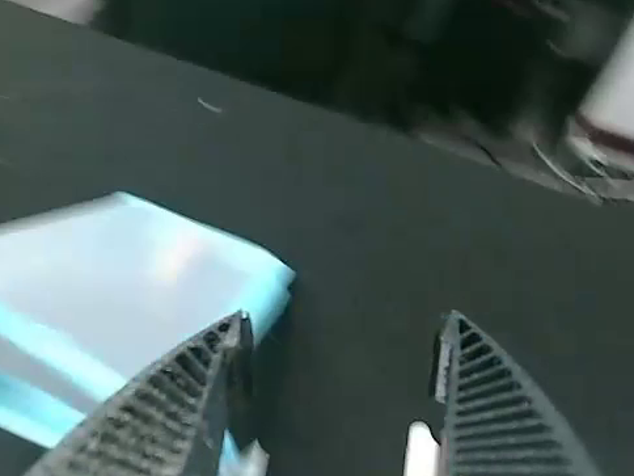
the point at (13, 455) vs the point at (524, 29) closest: point at (13, 455)
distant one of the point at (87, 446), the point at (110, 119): point at (110, 119)
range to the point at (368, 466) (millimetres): 305
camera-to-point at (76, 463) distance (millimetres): 86
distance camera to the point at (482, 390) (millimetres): 100
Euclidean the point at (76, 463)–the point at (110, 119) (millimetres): 388
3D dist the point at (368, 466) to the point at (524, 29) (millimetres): 1118
